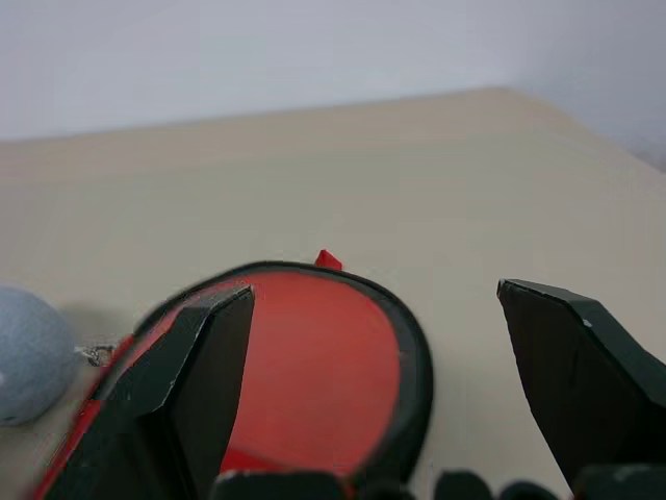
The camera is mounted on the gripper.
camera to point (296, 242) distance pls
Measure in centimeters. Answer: Roughly 33 centimeters
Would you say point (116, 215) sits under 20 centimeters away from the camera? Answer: Nope
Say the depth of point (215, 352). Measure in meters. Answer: Roughly 0.08 meters
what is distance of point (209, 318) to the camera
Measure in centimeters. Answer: Roughly 8 centimeters
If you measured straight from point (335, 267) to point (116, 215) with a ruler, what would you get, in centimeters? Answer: Roughly 24 centimeters
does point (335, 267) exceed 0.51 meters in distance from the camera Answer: Nope
